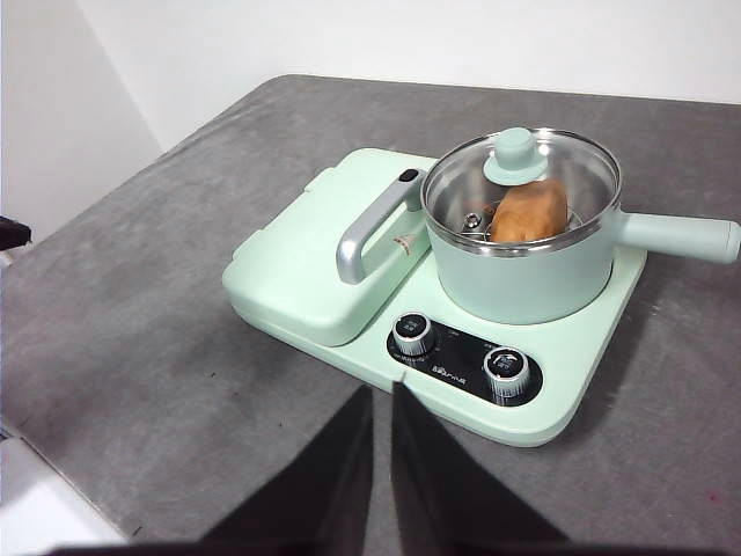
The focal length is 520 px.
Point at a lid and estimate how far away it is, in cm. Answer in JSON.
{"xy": [519, 174], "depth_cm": 40.0}
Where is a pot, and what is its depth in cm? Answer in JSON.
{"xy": [528, 271], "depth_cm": 38.9}
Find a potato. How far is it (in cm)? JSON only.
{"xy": [530, 212], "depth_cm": 40.8}
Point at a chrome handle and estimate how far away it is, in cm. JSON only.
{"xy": [368, 226], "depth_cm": 46.6}
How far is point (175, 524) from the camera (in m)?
0.441
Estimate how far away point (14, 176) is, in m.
1.333
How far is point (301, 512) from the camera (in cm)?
7.2
